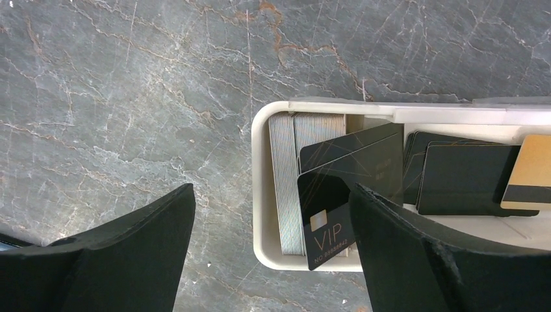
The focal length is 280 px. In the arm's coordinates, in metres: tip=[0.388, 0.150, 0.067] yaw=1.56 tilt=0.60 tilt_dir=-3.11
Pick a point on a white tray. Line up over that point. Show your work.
White tray: pixel (498, 123)
Spot straight below the gripper: (271, 183)
Gap right in the image ≈ 0.111 m
Gap up in the image ≈ 0.035 m
Image right, in the arm's axes = (cos(yaw), sin(yaw)) = (cos(1.56), sin(1.56)) = (0.011, 1.000)
Image up, in the arm's axes = (-sin(yaw), cos(yaw)) = (-1.000, 0.011)
Move = gap right × image right + gap up × image up = 0.111 × (0.011, 1.000) + 0.035 × (-1.000, 0.011) = (-0.034, 0.111) m
Goal = tip + move = (0.388, 0.150) + (-0.034, 0.111) = (0.354, 0.261) m
Length of the move = √((-0.034)² + 0.111²) = 0.116 m
Already lined up (within 0.02 m)? 0.116 ≥ 0.02, so no
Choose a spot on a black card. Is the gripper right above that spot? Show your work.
Black card: pixel (467, 168)
Spot straight below the gripper: (271, 183)
Gap right in the image ≈ 0.136 m
Gap up in the image ≈ -0.006 m, ignoring height (the point only appears above the landing spot because of the viewpoint)
Image right, in the arm's axes = (cos(yaw), sin(yaw)) = (cos(1.56), sin(1.56)) = (0.011, 1.000)
Image up, in the arm's axes = (-sin(yaw), cos(yaw)) = (-1.000, 0.011)
Move = gap right × image right + gap up × image up = 0.136 × (0.011, 1.000) + (-0.006) × (-1.000, 0.011) = (0.007, 0.136) m
Goal = tip + move = (0.388, 0.150) + (0.007, 0.136) = (0.395, 0.286) m
Length of the move = √(0.007² + 0.136²) = 0.136 m
Lined up (within 0.02 m)? 0.136 ≥ 0.02, so no
